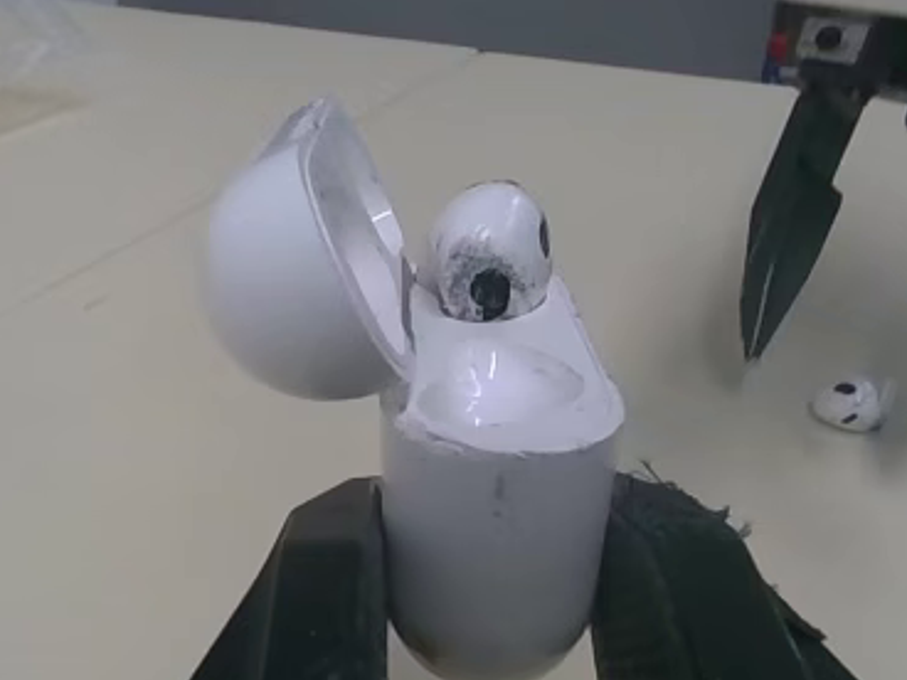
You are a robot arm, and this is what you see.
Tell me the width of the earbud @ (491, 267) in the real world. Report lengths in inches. 0.4 inches.
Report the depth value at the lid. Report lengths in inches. 2.9 inches.
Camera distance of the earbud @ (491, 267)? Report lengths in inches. 3.2 inches.
